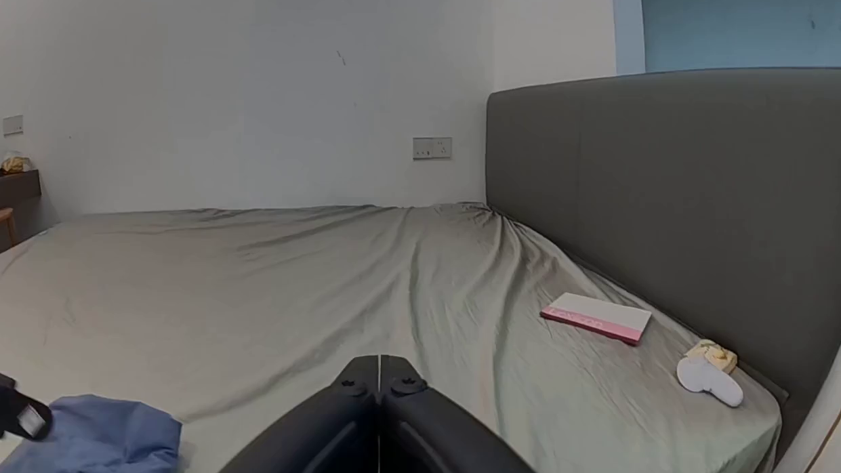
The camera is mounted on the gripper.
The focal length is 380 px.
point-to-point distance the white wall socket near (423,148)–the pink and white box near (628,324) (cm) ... 119
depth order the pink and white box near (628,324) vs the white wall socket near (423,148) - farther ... white wall socket
